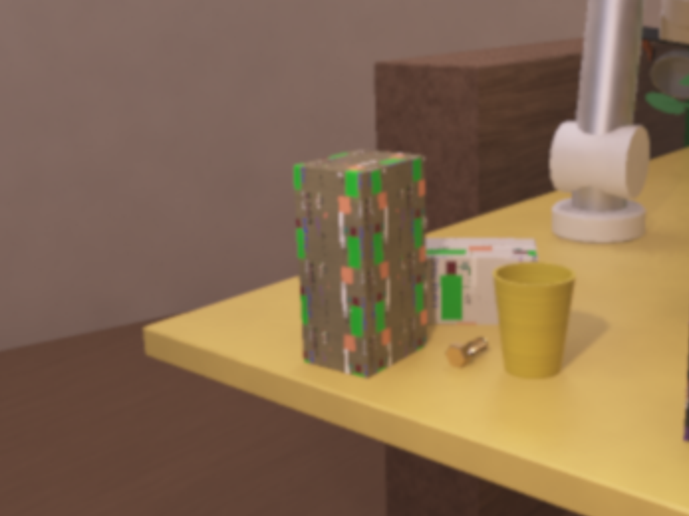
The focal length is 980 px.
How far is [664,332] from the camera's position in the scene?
873 mm

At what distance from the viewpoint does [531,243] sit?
3.067 feet

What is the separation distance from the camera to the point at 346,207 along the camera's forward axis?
0.768 metres

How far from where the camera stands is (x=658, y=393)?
74.6 centimetres

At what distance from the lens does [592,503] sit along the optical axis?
0.630 meters

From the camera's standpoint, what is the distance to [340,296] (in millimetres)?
794
